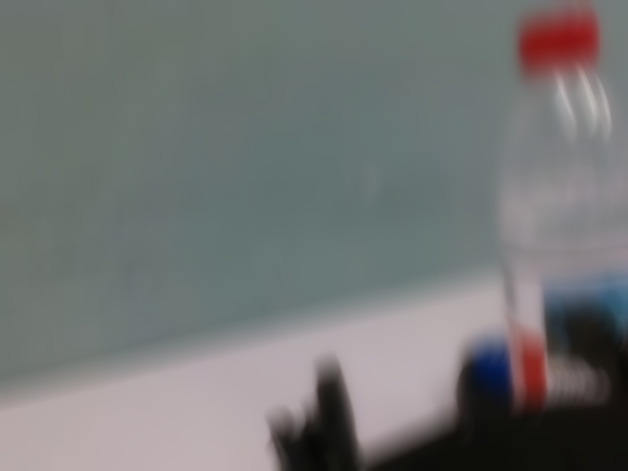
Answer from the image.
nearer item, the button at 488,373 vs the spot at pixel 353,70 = the button at 488,373
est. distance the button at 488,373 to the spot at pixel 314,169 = 26 centimetres
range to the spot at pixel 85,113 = 47 centimetres
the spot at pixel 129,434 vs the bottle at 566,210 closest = the bottle at 566,210
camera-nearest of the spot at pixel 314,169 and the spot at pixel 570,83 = the spot at pixel 570,83
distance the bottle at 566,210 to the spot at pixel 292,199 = 33 centimetres
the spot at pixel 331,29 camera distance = 52 centimetres
